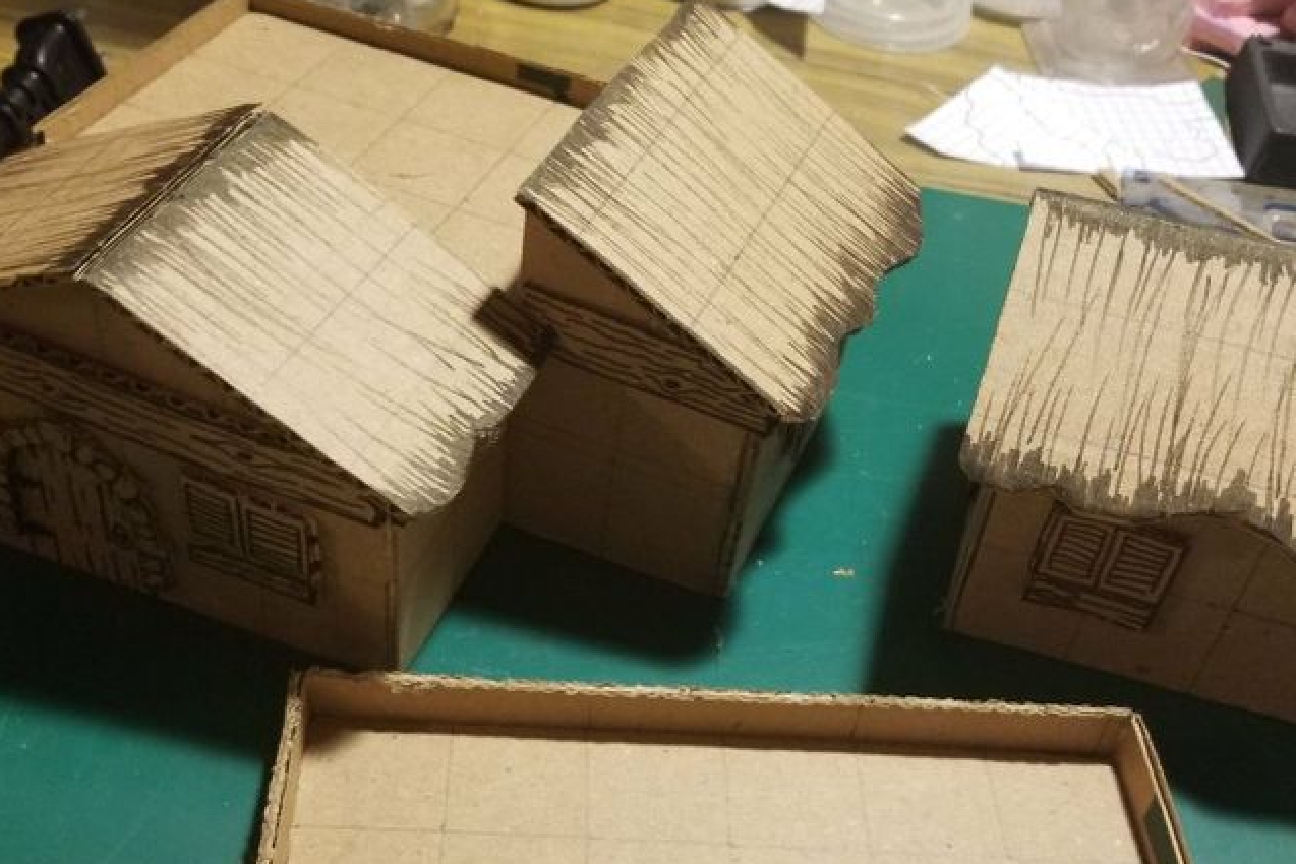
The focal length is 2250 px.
How big is the paper scrap at (x=1081, y=129) along its longest side?
[A] 89 mm
[B] 54 mm
[A] 89 mm
How far does the paper scrap at (x=1081, y=129) lie from the point of view of this shot?
[A] 1075 mm
[B] 638 mm
[B] 638 mm
